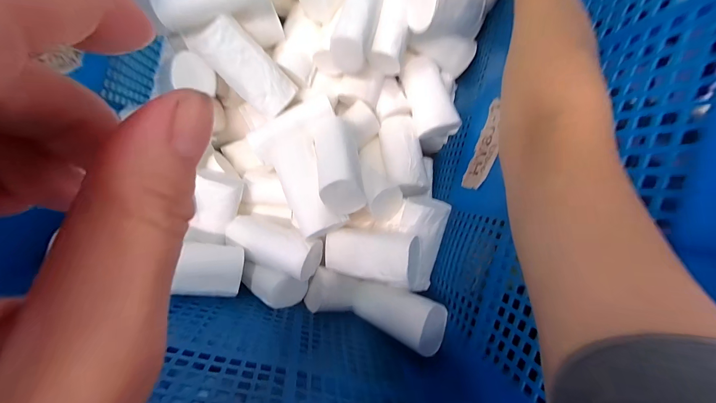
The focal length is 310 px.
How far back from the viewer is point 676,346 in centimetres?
13.0

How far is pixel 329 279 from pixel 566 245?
1.020 feet

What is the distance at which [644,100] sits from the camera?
0.221 meters

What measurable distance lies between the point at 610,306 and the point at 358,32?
376 mm

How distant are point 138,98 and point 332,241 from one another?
0.389 m

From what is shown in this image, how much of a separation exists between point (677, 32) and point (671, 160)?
9.5cm

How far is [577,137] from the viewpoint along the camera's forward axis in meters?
0.198

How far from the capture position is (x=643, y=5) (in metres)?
0.246

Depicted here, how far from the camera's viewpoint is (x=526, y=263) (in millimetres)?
199

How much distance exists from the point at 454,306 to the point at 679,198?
0.253 metres

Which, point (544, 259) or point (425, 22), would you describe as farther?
point (425, 22)

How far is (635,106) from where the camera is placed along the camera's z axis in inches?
8.90

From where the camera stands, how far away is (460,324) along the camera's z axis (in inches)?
14.46

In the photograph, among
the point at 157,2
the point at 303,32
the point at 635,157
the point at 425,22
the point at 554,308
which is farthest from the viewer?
the point at 303,32

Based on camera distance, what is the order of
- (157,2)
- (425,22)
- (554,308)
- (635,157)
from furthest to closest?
(425,22) → (157,2) → (635,157) → (554,308)

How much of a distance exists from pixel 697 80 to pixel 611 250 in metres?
0.125

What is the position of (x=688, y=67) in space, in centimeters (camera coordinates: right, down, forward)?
(21.6, -8.7, 20.1)

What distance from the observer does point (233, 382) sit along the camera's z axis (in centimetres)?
26.5

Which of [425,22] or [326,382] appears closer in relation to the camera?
[326,382]

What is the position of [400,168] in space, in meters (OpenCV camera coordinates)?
(0.067, -0.052, 0.485)

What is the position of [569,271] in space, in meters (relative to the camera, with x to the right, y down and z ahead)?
(0.129, 0.042, 0.186)

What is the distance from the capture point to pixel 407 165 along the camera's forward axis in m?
0.483
